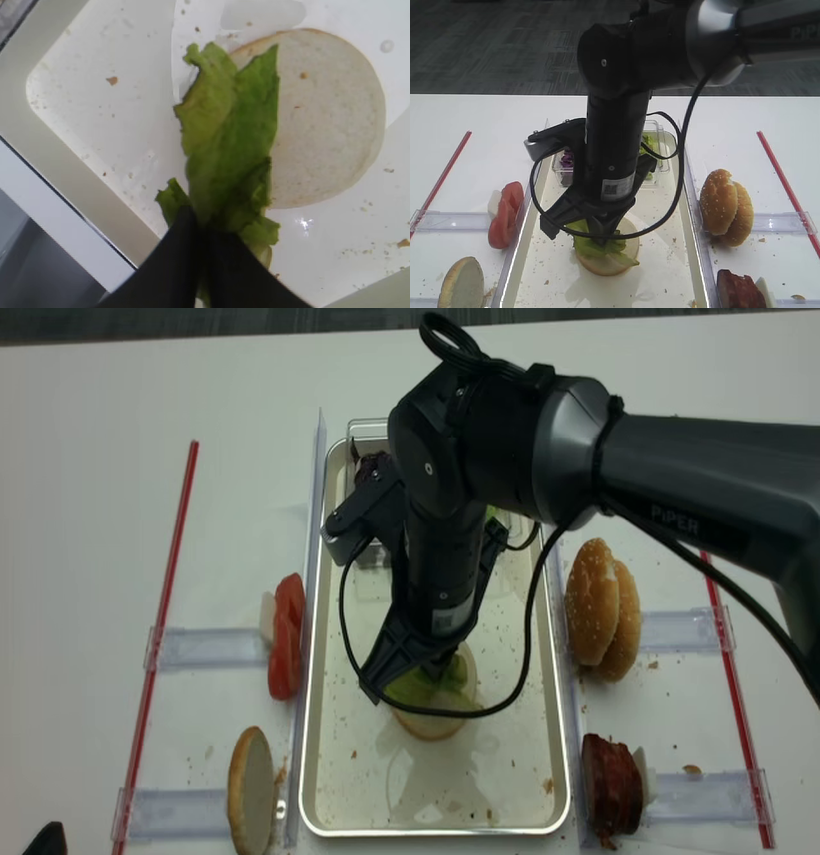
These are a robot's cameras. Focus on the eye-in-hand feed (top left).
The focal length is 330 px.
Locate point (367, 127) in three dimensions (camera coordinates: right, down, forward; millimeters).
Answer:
(79, -13, 160)

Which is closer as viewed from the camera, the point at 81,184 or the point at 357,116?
the point at 357,116

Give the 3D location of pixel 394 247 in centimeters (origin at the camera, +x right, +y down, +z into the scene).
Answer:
(11.1, 5.4, 19.6)

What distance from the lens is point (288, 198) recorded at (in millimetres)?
184

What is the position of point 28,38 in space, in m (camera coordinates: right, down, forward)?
(-0.092, -0.060, 0.170)

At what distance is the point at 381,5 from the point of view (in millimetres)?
151

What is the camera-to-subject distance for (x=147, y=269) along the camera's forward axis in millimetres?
79

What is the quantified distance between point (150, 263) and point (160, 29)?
0.129 metres

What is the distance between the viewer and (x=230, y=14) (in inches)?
6.40

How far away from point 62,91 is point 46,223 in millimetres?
102

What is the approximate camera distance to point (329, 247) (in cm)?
20.4

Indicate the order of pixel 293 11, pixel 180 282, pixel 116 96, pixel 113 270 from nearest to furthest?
pixel 180 282
pixel 293 11
pixel 116 96
pixel 113 270

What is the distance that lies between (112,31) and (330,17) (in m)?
0.111

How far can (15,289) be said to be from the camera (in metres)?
0.361

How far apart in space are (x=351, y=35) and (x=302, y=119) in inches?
1.79

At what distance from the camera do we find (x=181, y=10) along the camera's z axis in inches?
6.54

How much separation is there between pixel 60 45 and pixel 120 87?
0.040m

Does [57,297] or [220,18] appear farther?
[57,297]

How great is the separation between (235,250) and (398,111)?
0.128 meters

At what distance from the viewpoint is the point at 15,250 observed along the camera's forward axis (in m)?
0.389

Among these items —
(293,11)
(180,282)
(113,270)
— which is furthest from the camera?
(113,270)

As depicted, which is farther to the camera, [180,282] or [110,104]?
[110,104]

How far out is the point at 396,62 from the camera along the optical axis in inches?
6.25
